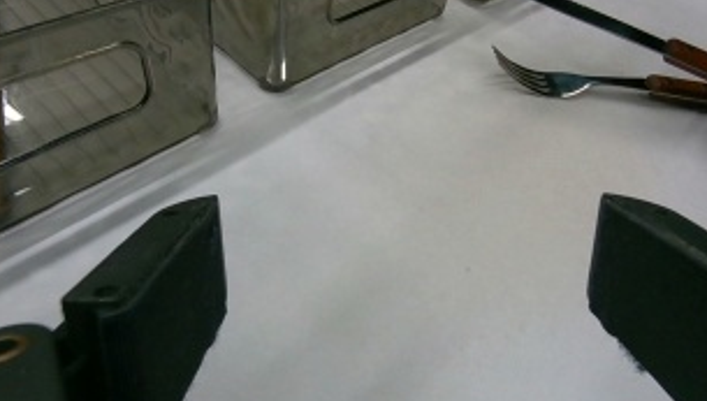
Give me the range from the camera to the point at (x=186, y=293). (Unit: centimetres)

8.2cm.

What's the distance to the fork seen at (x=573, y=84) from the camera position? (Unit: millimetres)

304mm.

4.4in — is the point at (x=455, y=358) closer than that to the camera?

Nope.

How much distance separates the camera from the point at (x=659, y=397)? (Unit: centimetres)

18.9cm.

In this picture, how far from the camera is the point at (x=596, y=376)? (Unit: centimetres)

19.1cm.

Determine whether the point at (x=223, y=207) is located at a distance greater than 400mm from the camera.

Nope.

